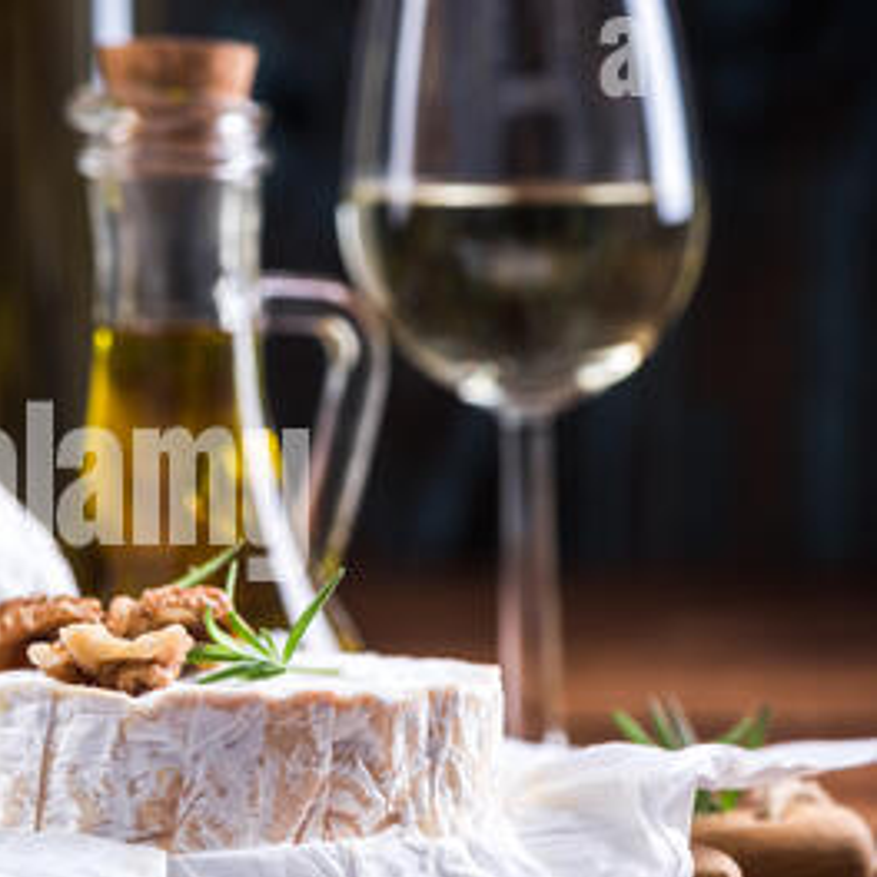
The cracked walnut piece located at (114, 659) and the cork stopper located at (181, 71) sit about 197 millimetres from each other.
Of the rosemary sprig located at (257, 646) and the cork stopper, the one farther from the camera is the cork stopper.
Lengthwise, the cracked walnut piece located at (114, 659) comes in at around 28 millimetres.
